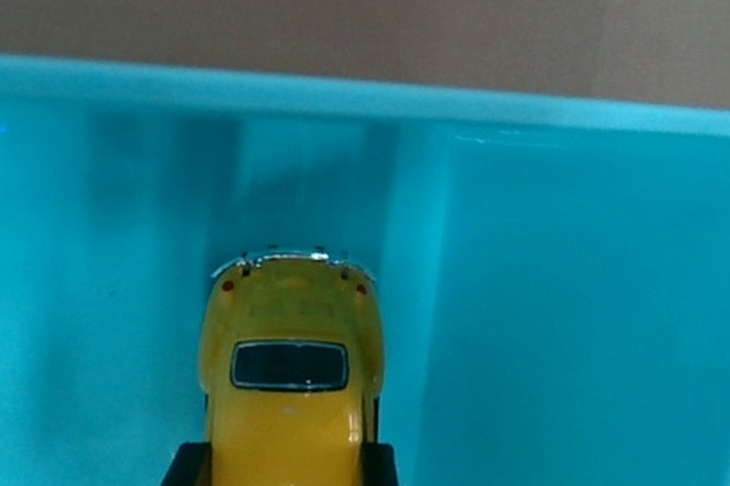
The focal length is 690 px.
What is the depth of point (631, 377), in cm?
18.1
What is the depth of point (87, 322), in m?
0.177
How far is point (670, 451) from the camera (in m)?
0.181
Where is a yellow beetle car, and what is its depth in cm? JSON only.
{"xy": [292, 345], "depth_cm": 14.9}
